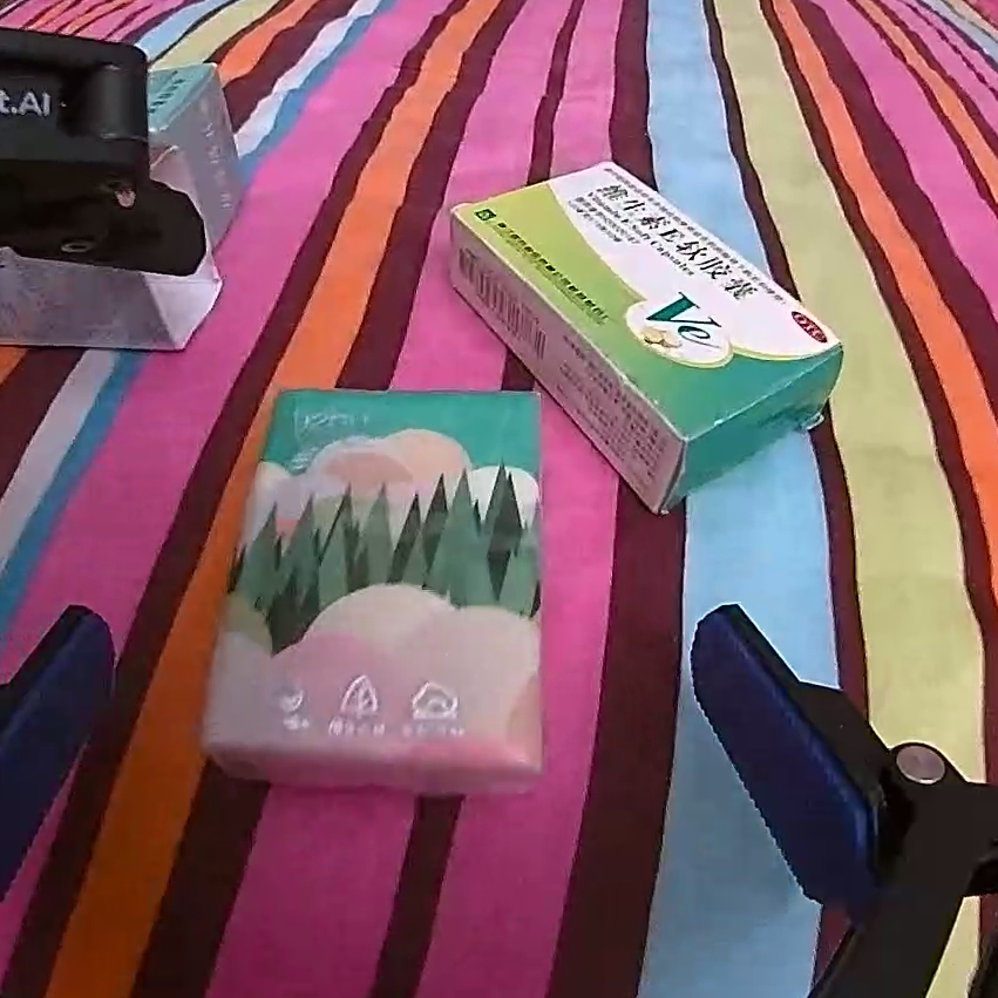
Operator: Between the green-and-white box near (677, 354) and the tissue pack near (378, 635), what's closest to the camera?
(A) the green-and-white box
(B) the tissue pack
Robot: (B)
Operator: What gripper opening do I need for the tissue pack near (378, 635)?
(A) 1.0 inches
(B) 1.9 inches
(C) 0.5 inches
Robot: (B)
